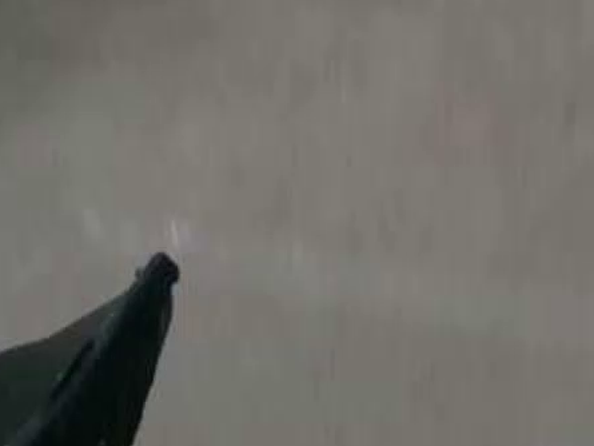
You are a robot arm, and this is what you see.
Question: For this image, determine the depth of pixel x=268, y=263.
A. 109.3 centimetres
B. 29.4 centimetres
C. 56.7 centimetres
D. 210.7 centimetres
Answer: C

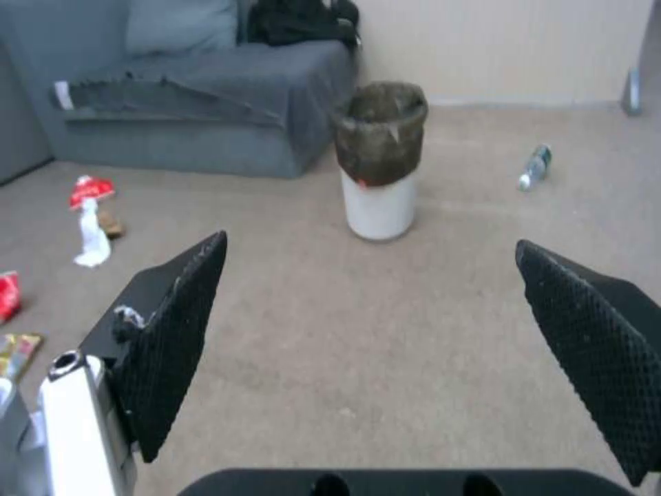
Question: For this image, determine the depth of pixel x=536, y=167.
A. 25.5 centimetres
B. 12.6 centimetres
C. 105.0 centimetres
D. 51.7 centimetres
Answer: C

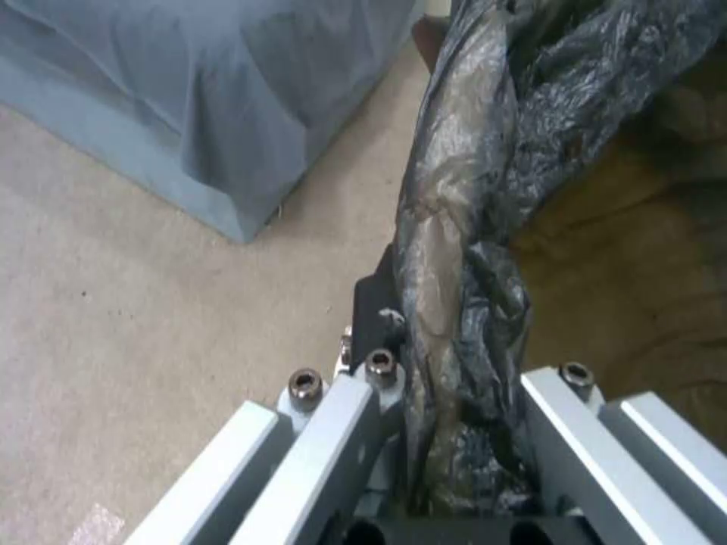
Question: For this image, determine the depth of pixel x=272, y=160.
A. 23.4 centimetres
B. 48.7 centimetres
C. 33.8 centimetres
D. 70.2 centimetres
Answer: B

